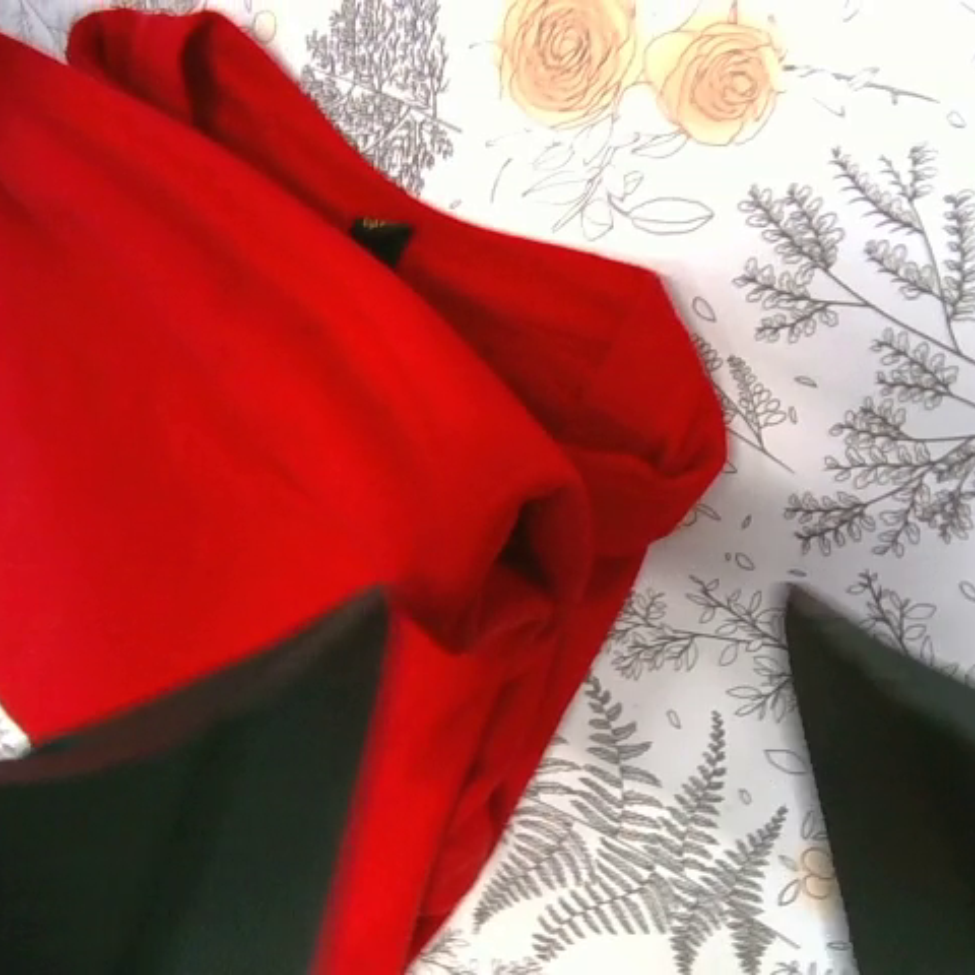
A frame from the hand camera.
**Question:** Of the left or right border of the picture, which does the table cover at (937, 224) sit nearer to?
**Answer:** right

**Question:** Mirror this picture across its horizontal midline: is the table cover at (937, 224) now right or left of centre?
**Answer:** right

